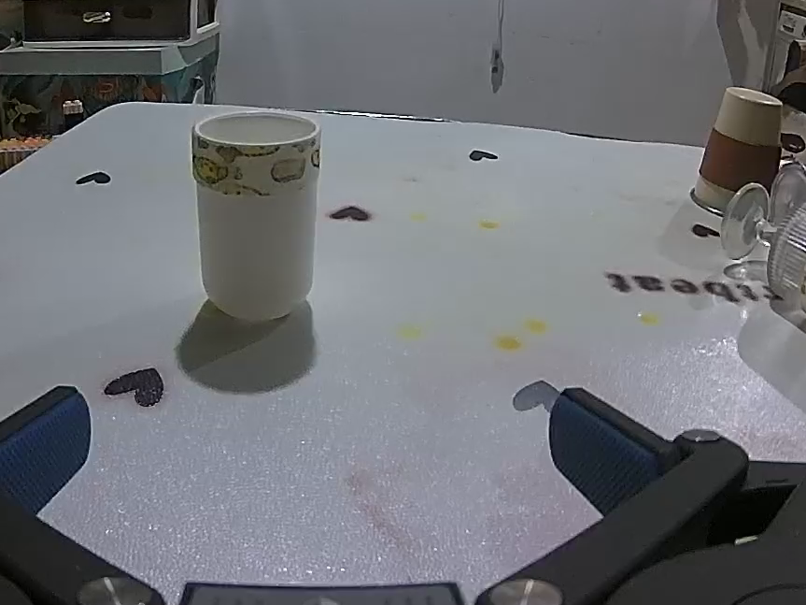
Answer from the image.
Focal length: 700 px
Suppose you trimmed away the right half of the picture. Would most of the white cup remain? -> yes
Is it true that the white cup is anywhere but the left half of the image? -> no
